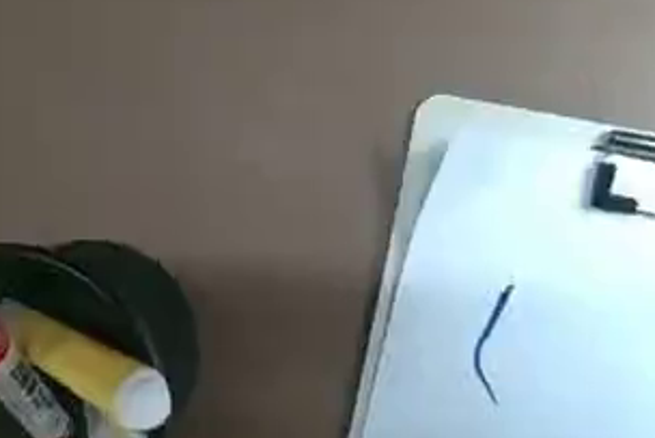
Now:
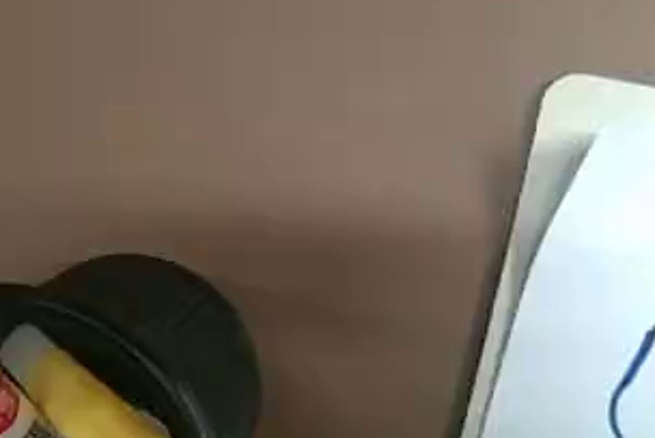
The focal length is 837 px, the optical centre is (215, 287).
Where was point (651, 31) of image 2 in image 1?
[495, 62]
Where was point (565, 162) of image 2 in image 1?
[430, 161]
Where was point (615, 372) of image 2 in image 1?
[477, 327]
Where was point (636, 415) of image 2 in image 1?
[495, 362]
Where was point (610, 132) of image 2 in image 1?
[464, 137]
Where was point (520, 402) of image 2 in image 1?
[404, 353]
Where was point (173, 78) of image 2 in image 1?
[126, 98]
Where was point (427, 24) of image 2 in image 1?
[325, 56]
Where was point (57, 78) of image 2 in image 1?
[31, 98]
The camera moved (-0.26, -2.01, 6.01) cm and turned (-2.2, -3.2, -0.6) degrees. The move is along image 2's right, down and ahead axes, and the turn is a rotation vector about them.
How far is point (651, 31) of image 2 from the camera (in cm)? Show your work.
In image 1: (495, 62)
Lens distortion: small
With the camera's turn undone = (495, 62) rotated by (2.2, 3.2, 0.6) degrees = (554, 25)
Disparity in x = 554 − 651 = -97 px
Pixels from centre = 554 − 215 = 339 px
Depth = (focal length × move right − pixels from centre × move ahead) ÷ disparity = (837 × (-0.26) − 339 × 6.01) ÷ (-97) = (-217.62 − 2037.39) ÷ (-97) = -2255.01 ÷ (-97) = 23.2 cm
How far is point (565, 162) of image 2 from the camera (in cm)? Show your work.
In image 1: (430, 161)
Lens distortion: small
With the camera's turn undone = (430, 161) rotated by (2.2, 3.2, 0.6) degrees = (484, 128)
Disparity in x = 484 − 565 = -81 px
Pixels from centre = 484 − 215 = 269 px
Depth = (focal length × move right − pixels from centre × move ahead) ÷ disparity = (837 × (-0.26) − 269 × 6.01) ÷ (-81) = (-217.62 − 1616.69) ÷ (-81) = -1834.31 ÷ (-81) = 22.6 cm
